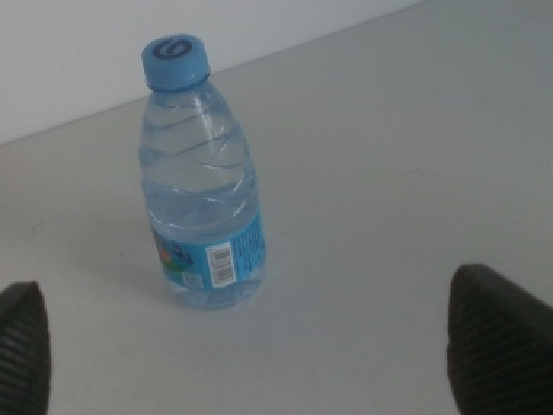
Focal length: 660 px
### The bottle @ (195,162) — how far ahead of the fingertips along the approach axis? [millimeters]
213 millimeters

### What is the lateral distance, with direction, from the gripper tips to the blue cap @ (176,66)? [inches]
left by 1.2 inches

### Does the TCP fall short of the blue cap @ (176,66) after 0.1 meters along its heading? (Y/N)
Y

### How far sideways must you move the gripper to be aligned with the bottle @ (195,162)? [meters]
left by 0.023 meters

